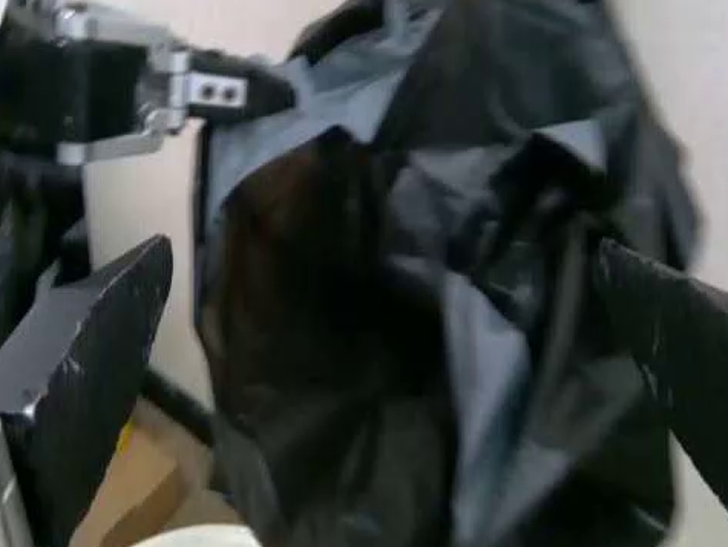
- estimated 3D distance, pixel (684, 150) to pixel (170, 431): 0.68 m
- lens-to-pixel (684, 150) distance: 0.34 m
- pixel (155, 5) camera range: 0.54 m
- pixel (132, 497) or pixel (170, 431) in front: Pixel (132, 497)
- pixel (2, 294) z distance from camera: 0.57 m
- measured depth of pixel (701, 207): 0.35 m
